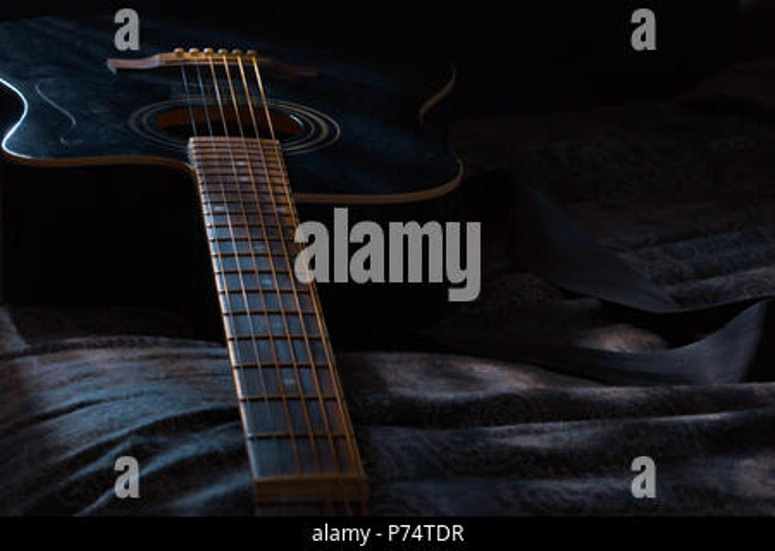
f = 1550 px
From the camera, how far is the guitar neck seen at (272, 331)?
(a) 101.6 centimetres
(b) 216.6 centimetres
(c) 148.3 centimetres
a
